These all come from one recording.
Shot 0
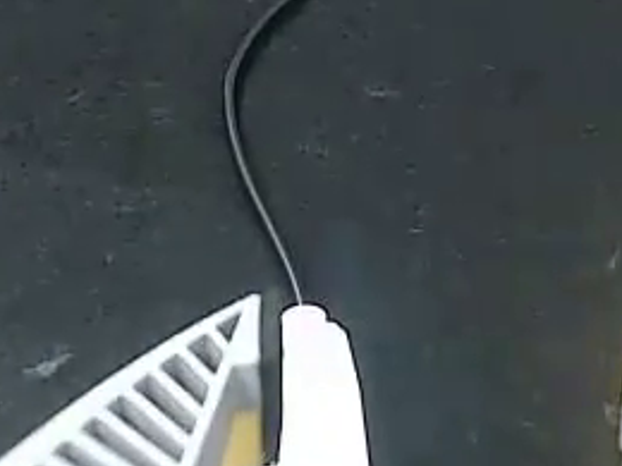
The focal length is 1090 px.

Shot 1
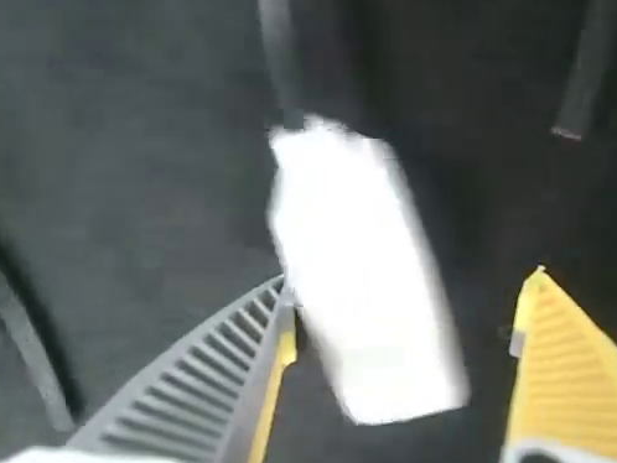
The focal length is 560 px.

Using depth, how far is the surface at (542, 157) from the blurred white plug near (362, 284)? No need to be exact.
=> 5 cm
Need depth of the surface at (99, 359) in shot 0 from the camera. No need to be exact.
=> 23 cm
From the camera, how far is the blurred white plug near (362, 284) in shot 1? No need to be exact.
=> 10 cm
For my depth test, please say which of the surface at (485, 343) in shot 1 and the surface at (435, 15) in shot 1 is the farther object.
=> The surface at (485, 343) in shot 1
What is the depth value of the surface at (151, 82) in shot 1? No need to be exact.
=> 11 cm
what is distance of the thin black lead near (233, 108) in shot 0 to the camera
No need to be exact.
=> 26 cm
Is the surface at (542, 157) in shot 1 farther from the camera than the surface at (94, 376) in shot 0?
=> No
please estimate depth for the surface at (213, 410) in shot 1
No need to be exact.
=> 9 cm
